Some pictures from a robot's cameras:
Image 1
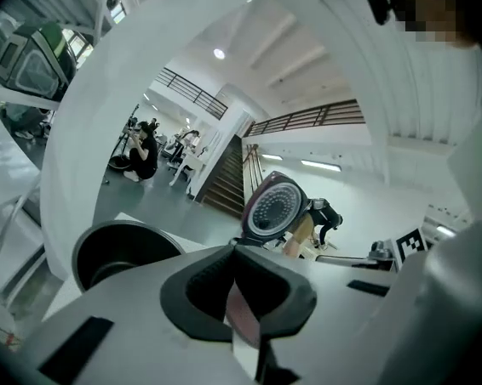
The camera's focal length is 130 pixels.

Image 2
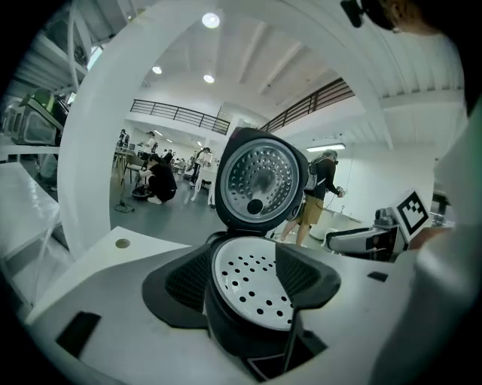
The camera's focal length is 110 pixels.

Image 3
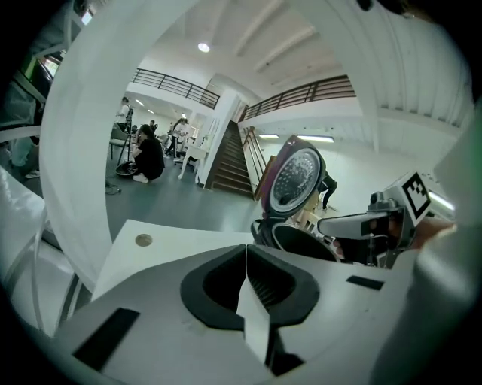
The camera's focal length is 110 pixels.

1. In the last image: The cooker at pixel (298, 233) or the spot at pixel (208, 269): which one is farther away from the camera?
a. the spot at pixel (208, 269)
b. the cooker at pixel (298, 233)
b
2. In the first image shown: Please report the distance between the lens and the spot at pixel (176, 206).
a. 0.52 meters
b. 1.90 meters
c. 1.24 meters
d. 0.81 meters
b
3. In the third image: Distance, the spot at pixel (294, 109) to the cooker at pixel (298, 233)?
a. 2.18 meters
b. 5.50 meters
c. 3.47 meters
c
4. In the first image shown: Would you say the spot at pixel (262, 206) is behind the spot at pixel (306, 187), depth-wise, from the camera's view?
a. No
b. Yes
a
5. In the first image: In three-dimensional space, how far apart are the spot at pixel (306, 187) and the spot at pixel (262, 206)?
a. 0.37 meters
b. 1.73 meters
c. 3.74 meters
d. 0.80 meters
c
